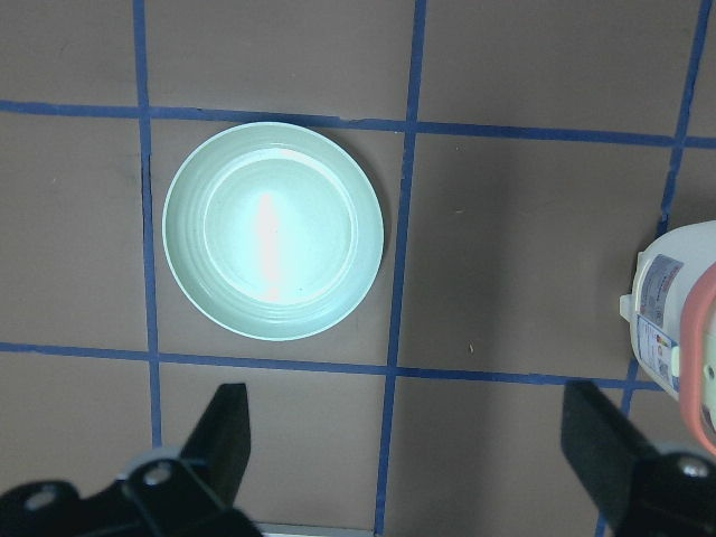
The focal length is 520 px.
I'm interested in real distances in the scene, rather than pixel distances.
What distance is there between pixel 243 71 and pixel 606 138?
1.094ft

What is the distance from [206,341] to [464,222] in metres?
0.277

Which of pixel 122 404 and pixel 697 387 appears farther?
pixel 122 404

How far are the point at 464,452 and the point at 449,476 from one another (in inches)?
1.20

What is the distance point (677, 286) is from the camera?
0.402 metres

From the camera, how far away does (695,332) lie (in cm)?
35.7

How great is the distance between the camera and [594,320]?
498mm

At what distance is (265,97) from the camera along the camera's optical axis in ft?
1.536

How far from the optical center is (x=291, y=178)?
0.478 meters

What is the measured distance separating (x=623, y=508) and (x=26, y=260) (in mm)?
550

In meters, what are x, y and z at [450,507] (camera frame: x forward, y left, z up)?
(0.538, -0.091, -0.250)

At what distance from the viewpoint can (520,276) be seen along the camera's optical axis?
49.2 centimetres

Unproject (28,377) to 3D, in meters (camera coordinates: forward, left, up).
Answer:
(0.523, 0.339, -0.112)

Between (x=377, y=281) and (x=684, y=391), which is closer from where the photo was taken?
(x=684, y=391)

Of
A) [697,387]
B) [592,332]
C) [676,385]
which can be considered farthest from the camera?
[592,332]

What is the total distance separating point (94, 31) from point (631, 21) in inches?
18.71

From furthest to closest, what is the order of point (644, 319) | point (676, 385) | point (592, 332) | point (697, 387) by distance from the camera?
1. point (592, 332)
2. point (644, 319)
3. point (676, 385)
4. point (697, 387)

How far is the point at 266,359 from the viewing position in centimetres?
51.4

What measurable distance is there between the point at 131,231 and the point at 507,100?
0.370 m

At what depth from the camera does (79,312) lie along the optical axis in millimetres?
509

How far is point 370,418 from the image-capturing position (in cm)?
52.3

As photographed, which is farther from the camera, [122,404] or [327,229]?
[122,404]

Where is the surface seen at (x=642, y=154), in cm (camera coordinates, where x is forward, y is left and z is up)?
(47.0, -25.5, 10.3)
